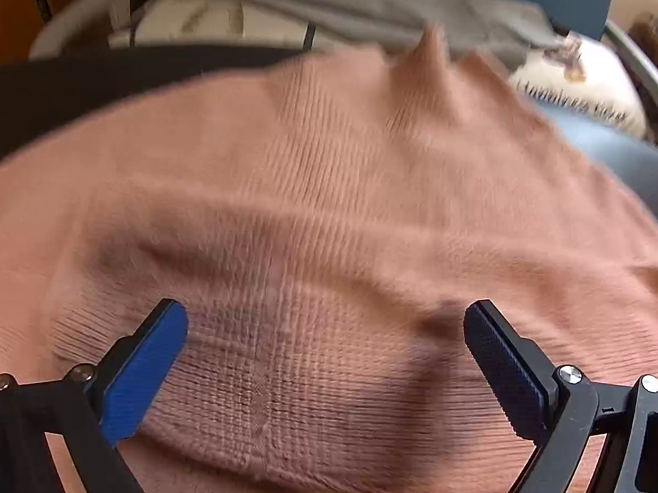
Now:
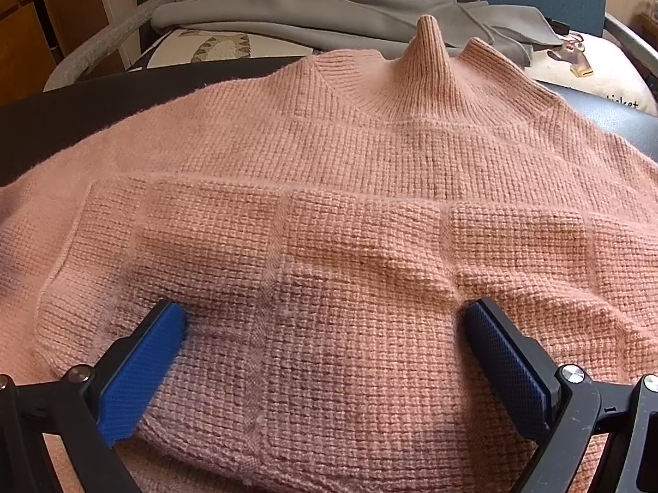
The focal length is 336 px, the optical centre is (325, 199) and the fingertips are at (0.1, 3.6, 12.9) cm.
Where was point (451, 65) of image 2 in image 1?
[450, 80]
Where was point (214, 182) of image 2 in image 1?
[218, 199]
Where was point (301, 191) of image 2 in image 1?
[301, 216]
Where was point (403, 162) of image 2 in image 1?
[396, 182]
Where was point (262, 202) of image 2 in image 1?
[265, 224]
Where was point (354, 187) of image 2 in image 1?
[349, 206]
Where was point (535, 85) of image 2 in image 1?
[529, 108]
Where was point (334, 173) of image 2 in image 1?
[330, 189]
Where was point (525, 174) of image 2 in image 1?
[508, 204]
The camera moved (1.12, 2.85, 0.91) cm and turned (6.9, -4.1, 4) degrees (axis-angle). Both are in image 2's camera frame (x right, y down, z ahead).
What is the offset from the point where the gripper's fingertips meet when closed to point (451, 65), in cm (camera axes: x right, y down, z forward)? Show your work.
Same point in image 1: (450, 80)
Lens distortion: too large to triangulate
Estimated depth ≈ 20.1 cm
Right of the camera ≈ 8.5 cm
Down from the camera ≈ -9.0 cm
Offset = (right, down, depth) - fingertips = (8.5, -9.0, 20.1) - (0.1, 3.6, 12.9) = (8.4, -12.6, 7.2) cm
Between the fingers? no
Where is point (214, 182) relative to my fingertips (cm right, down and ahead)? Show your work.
Same point in image 1: (218, 199)
Lens distortion: small
With the camera's turn undone = (218, 199) rotated by (-6.9, 4.1, -4) degrees = (245, 246)
Shift in y = 246 - 182 = 64 px
Pixels from centre = 246 - 199 = 47 px
Depth = (focal length × move down - pixels from centre × move ahead) / shift = (336 × 2.85 - 47 × 0.91) / 64 = (957.6 - 42.77) / 64 = 914.83 / 64 = 14.3 cm
Right of the camera ≈ -4.9 cm
Down from the camera ≈ -0.8 cm
Offset = (right, down, depth) - fingertips = (-4.9, -0.8, 14.3) - (0.1, 3.6, 12.9) = (-5.0, -4.4, 1.4) cm
Between the fingers? no
